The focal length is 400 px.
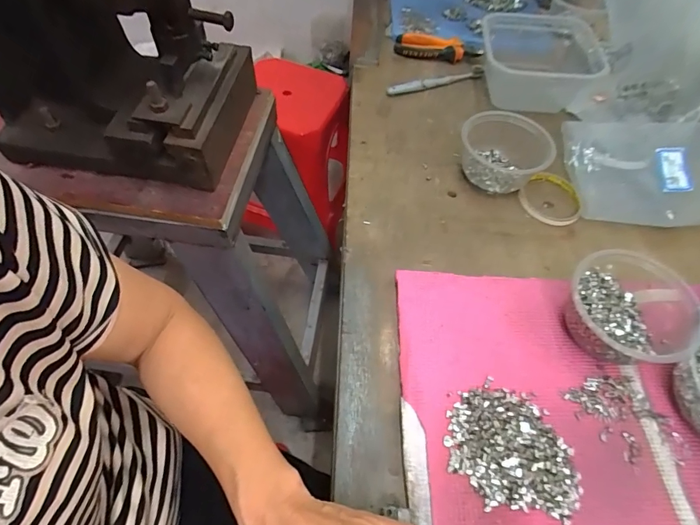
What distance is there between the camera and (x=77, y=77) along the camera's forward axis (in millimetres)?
502

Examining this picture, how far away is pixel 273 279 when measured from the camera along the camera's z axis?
1185mm

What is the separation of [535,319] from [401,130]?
0.329 meters

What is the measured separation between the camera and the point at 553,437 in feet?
1.140

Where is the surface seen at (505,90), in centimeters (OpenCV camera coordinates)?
(22.3, -24.7, 57.8)

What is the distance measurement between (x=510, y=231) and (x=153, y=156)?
0.463m

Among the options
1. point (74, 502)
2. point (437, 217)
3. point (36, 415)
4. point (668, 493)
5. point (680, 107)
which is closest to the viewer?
point (36, 415)

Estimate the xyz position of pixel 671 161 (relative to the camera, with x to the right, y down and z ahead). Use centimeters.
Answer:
(42.7, -13.4, 53.0)

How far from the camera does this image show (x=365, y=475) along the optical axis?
1.123 ft

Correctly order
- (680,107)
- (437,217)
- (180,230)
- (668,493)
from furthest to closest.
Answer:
(680,107), (180,230), (437,217), (668,493)

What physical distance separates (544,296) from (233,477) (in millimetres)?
356

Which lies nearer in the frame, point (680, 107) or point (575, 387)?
point (575, 387)

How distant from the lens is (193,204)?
21.23 inches

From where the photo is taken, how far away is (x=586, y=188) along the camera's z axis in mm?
533

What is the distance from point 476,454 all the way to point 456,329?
0.118m

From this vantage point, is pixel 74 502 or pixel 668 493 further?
pixel 668 493

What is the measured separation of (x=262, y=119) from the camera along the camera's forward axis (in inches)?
25.34

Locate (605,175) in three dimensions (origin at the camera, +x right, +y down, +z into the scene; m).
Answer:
(0.346, -0.118, 0.540)

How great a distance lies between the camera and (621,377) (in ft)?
1.270

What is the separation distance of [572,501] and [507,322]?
6.46 inches

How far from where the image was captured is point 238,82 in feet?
1.816

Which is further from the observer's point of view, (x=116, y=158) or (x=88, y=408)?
(x=116, y=158)

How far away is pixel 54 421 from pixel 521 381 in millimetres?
370
